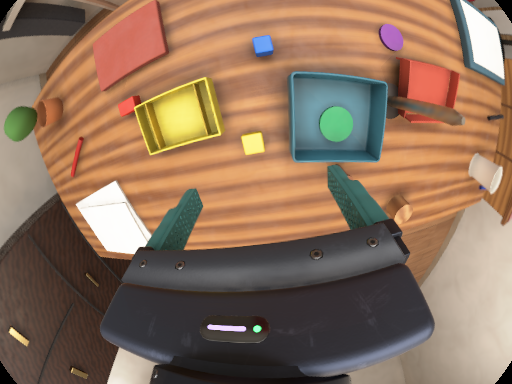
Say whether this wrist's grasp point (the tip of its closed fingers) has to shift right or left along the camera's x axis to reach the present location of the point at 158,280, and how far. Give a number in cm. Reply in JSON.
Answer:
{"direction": "left", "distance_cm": 4.1}

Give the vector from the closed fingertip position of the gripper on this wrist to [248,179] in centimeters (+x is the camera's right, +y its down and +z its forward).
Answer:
(-1.9, -2.1, 21.2)

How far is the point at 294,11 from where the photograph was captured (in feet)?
0.648

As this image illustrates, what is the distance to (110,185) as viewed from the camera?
38.2 centimetres

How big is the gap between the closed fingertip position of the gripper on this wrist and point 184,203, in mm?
63

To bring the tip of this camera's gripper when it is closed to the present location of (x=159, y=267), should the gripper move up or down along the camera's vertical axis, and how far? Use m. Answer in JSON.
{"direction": "down", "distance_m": 0.035}

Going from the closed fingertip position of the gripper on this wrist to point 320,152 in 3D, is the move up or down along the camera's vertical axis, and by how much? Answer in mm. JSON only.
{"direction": "up", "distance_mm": 66}

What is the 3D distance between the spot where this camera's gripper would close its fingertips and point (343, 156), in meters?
0.208

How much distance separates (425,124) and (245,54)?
40.1 cm

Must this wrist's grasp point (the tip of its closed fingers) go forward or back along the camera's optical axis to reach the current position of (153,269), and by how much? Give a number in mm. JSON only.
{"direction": "back", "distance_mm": 90}

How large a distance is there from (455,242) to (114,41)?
10.255 ft

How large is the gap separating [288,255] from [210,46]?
33.3 centimetres

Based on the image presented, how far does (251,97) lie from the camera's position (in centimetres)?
28.4

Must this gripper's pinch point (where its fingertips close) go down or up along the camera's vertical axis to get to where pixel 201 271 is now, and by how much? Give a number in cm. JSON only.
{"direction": "down", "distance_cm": 3.2}

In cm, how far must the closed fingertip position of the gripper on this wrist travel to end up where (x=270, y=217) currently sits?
26.5

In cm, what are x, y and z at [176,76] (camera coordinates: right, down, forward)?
(-14.2, -20.7, 26.5)

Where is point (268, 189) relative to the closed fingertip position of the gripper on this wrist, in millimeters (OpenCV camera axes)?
(21, -1, 221)

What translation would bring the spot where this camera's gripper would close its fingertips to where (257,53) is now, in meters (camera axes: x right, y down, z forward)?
(-0.002, -0.201, 0.068)

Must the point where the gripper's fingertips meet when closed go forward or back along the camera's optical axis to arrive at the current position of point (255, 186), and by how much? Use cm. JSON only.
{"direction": "forward", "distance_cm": 21.9}

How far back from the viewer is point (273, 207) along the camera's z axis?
395 mm
